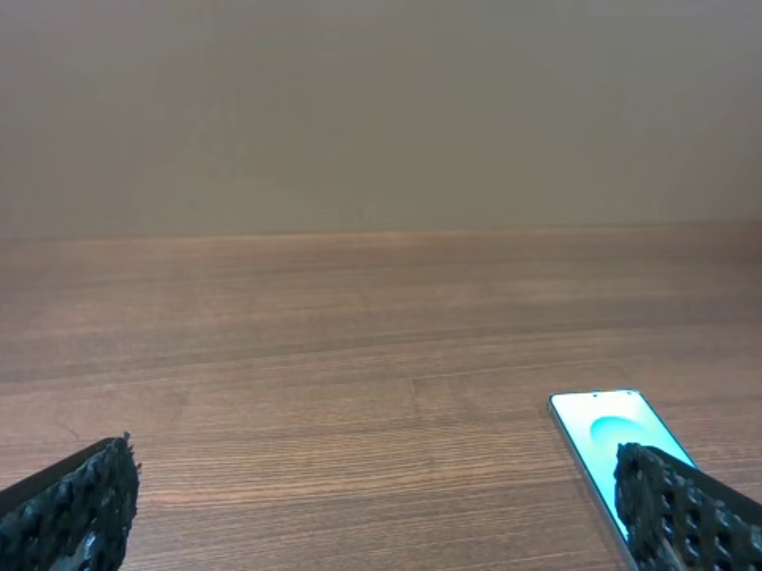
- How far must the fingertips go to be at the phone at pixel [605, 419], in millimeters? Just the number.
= 295
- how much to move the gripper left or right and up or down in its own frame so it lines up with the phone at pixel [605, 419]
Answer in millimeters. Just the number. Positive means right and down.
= 147, 159
